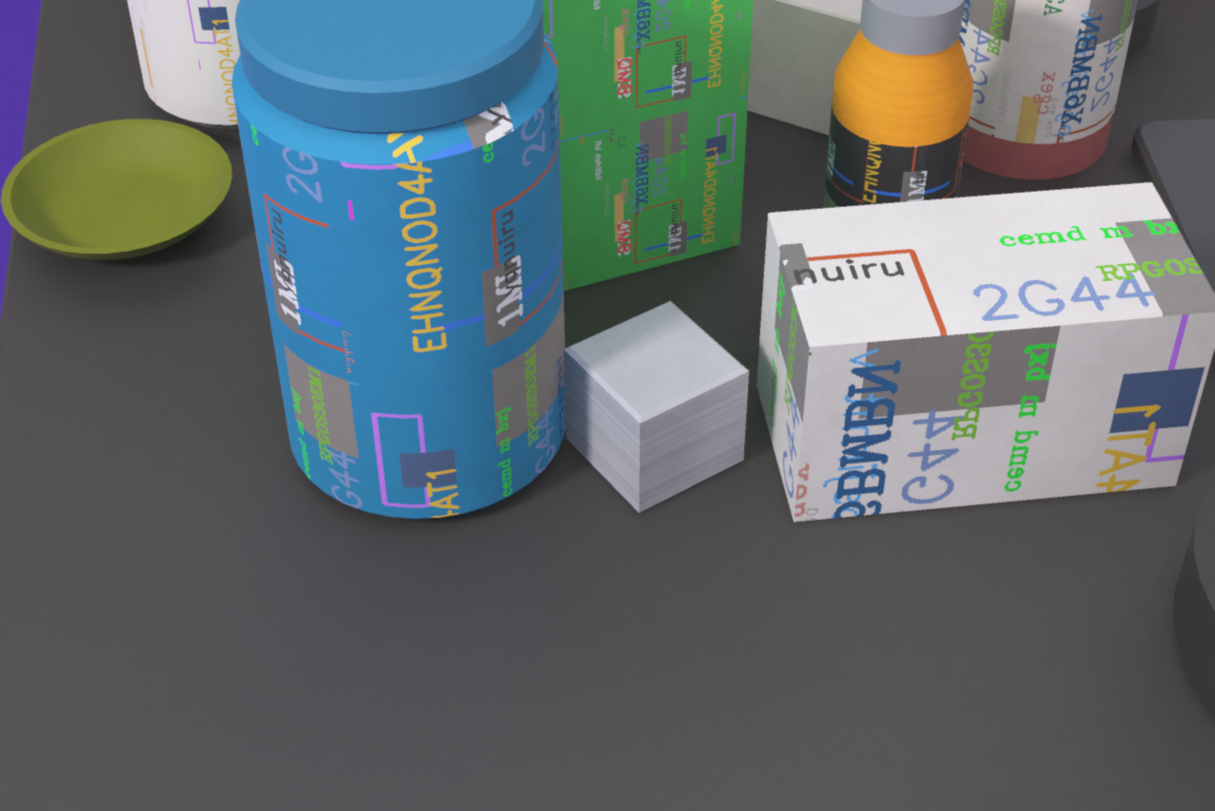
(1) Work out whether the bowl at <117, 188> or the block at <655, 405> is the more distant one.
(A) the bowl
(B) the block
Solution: (A)
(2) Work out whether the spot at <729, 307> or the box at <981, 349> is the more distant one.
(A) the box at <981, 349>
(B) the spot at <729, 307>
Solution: (B)
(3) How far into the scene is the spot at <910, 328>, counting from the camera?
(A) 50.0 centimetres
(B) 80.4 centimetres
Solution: (A)
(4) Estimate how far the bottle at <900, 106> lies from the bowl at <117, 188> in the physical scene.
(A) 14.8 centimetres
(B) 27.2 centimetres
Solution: (B)
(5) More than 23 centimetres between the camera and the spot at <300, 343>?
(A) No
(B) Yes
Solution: (B)
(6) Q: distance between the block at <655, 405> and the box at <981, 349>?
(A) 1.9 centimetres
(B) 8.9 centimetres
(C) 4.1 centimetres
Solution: (B)
